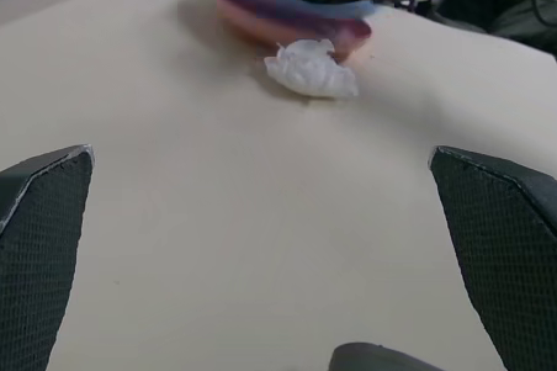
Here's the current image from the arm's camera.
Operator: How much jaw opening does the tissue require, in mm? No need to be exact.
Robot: 74
